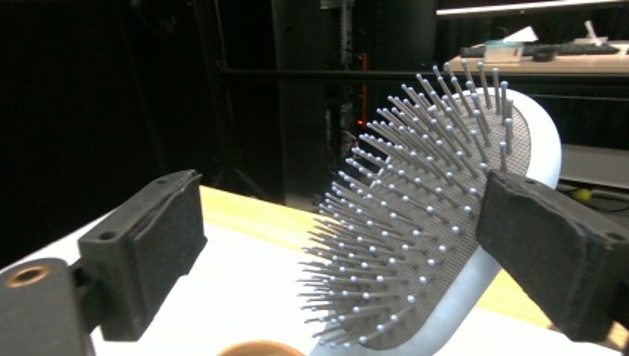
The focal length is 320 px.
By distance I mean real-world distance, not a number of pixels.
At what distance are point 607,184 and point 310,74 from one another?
4.072 ft

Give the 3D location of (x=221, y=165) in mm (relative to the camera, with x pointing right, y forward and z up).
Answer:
(-411, 1449, 61)

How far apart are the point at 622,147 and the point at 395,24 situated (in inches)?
41.24

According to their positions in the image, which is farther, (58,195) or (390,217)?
(58,195)

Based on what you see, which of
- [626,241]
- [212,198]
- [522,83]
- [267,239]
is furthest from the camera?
[522,83]

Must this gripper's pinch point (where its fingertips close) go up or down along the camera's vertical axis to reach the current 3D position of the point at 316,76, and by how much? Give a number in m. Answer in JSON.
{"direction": "up", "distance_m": 0.357}

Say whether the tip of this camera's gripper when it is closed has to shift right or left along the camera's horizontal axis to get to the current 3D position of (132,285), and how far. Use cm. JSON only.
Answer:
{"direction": "left", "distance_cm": 4.7}

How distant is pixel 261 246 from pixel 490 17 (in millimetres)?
1332

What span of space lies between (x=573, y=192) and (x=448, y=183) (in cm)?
195.3

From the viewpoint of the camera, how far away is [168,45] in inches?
47.00

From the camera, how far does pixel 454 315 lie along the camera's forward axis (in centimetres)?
10.7

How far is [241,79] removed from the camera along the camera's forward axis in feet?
4.141

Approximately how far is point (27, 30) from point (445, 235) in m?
1.141

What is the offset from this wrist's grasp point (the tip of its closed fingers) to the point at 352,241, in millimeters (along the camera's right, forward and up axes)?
(8, 26, -18)

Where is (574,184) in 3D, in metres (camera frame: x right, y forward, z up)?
(1.338, 1.632, -0.029)

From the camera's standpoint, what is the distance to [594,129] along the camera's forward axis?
4.451 ft

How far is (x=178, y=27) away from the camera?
3.952 ft

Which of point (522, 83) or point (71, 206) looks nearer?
point (522, 83)

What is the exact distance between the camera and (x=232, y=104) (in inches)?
56.14

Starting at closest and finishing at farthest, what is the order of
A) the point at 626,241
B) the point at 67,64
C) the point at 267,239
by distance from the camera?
the point at 626,241
the point at 267,239
the point at 67,64

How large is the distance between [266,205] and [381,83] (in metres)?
0.666

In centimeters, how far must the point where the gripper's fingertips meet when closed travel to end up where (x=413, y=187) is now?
3.7

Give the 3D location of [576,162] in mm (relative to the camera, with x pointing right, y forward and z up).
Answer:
(1053, 1277, 66)

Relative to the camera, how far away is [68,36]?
0.913m

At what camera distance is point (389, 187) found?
134 mm

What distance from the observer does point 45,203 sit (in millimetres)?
936

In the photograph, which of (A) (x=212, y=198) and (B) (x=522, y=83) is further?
(B) (x=522, y=83)
